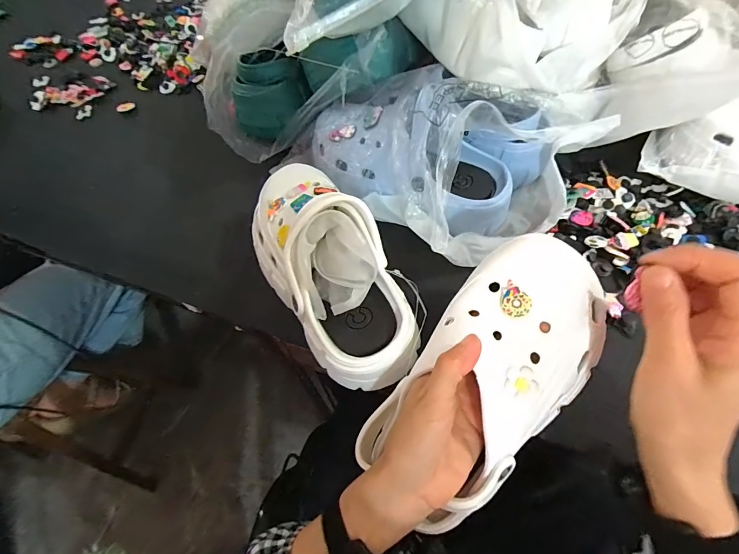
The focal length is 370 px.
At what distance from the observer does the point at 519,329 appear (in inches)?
10.89

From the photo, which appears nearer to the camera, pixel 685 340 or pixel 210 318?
pixel 685 340

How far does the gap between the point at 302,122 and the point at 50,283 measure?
0.59m

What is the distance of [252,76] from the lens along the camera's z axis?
1.458 feet

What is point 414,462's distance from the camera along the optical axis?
242mm

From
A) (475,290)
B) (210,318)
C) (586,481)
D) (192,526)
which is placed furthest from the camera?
(210,318)

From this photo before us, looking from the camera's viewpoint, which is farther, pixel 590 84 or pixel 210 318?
pixel 210 318

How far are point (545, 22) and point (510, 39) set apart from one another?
0.10m

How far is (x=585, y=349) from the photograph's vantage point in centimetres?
26.6

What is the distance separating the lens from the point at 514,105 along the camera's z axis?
1.227 feet

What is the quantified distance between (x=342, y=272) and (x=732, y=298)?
0.26 meters

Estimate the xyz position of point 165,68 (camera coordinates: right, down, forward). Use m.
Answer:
(-0.361, -0.369, 0.662)

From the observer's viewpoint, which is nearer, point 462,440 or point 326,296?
point 462,440

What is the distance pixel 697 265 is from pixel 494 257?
12.2 centimetres

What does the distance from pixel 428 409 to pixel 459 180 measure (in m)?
0.27

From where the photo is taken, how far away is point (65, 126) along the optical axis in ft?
2.03

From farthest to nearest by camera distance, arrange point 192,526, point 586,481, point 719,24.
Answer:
point 192,526 > point 586,481 > point 719,24

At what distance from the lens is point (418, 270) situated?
0.43 metres

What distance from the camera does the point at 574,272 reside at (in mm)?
273

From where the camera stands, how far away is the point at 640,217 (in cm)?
42.7

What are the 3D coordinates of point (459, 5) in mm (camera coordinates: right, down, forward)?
(92, -277, 382)

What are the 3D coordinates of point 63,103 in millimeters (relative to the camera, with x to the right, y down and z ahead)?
(-507, -287, 620)

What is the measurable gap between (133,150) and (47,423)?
2.008 feet
